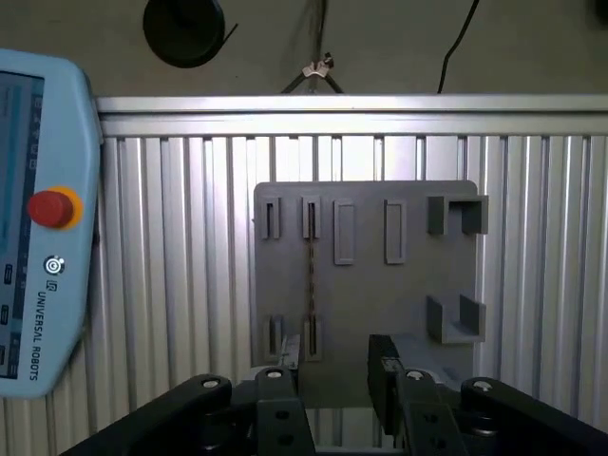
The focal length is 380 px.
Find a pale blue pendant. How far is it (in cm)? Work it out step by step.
Position in the image: (44, 238)
Opposite edges: (50, 56), (50, 389)
Size in pixels = 389 - 56 = 333 px
Physical size ~ 28.5 cm
Depth = focal length * physical size / size in pixels = 380 * 28.5 / 333 = 32.5 cm
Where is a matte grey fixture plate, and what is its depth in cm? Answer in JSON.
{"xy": [398, 284], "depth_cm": 35.1}
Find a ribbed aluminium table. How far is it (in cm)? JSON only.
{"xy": [170, 238], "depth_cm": 35.2}
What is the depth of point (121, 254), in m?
0.349
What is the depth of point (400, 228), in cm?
34.1
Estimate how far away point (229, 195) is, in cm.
34.9
